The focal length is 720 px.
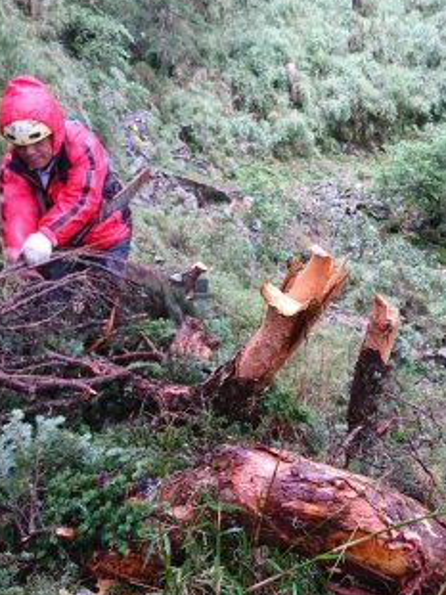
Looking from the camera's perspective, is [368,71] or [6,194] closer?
[6,194]

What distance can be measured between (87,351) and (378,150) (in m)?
15.6

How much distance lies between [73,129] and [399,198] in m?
11.0

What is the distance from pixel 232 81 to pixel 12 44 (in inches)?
378

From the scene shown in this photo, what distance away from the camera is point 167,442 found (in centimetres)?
279

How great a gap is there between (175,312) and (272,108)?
1376 centimetres

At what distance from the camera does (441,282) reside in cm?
1214

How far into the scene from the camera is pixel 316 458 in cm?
309

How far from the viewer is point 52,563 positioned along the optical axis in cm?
231

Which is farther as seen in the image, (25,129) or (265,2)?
(265,2)

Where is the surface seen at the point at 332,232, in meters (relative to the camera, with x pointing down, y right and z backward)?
(-1.15, 1.97, -13.29)

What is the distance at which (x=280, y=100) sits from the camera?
17216mm

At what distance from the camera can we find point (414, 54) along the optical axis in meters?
19.9

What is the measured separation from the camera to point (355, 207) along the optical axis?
14467 millimetres

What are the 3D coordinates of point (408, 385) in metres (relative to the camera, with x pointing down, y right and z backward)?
(0.72, 1.50, -5.83)

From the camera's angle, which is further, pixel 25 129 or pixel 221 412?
pixel 25 129

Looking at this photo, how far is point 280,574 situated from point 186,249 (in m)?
7.31

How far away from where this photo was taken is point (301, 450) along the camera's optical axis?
317cm

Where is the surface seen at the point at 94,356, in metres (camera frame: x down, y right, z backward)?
(0.29, -0.61, -3.37)

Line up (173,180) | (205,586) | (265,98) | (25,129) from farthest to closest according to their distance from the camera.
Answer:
(265,98), (173,180), (25,129), (205,586)

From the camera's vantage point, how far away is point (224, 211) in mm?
11640

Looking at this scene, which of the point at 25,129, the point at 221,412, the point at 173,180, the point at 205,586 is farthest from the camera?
the point at 173,180

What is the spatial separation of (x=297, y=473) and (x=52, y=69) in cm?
781
